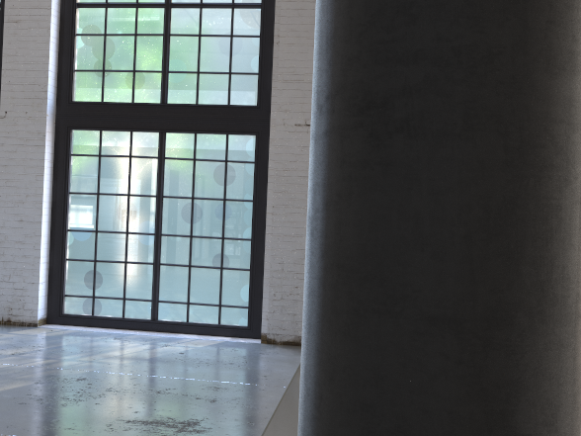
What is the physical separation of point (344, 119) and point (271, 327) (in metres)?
7.75

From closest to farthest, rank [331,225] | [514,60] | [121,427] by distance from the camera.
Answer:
1. [514,60]
2. [331,225]
3. [121,427]

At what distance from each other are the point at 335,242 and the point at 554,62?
0.48 meters

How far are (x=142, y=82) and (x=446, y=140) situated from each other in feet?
27.8

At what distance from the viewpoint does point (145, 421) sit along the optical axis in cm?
578

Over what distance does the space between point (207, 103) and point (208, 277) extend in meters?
1.91

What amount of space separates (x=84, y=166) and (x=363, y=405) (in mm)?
8586

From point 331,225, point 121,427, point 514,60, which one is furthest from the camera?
point 121,427

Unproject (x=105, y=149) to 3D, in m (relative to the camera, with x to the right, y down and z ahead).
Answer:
(-2.07, -0.76, 9.68)

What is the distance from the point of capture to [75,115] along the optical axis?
9646mm

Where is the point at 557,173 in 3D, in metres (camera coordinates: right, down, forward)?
(0.45, -0.08, 1.51)

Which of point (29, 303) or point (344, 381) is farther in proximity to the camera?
point (29, 303)

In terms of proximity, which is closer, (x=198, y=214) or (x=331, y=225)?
(x=331, y=225)

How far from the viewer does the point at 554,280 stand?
1.52m

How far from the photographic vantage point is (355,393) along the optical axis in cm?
154

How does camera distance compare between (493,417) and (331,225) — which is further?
(331,225)

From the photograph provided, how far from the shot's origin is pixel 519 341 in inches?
58.6

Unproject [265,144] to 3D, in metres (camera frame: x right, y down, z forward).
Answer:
(-0.27, -0.79, 9.43)

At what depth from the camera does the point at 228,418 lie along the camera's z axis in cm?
599

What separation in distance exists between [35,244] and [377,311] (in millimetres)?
8474

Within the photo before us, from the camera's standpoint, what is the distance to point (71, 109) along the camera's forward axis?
31.7 feet

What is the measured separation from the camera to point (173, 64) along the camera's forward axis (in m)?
9.59

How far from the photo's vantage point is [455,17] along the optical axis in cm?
147
